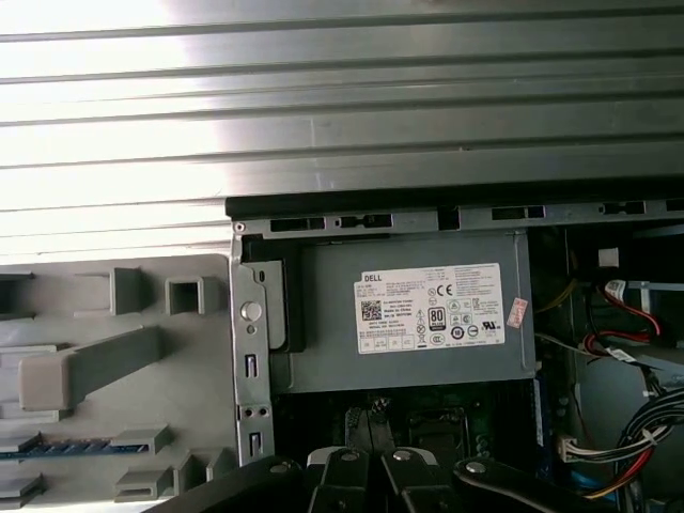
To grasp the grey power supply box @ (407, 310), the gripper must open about 78 mm.
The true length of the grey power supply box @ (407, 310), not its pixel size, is 117 mm.
